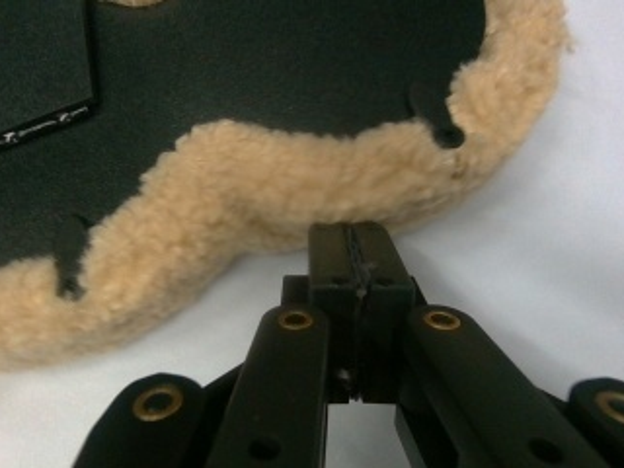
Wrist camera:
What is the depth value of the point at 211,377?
~0.092 meters
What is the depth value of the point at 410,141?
~0.109 meters
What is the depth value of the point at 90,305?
~0.098 meters
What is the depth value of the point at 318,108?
~0.121 meters
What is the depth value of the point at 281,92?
~0.126 meters
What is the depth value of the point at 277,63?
~0.131 meters
